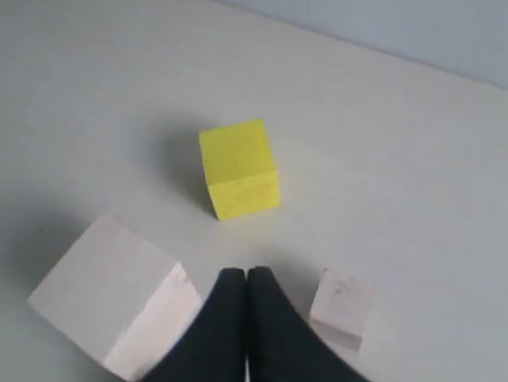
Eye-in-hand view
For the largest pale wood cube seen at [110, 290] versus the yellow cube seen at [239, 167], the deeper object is the yellow cube.
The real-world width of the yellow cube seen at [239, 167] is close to 60 mm.
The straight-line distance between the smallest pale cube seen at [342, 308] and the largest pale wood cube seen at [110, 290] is 168 mm.
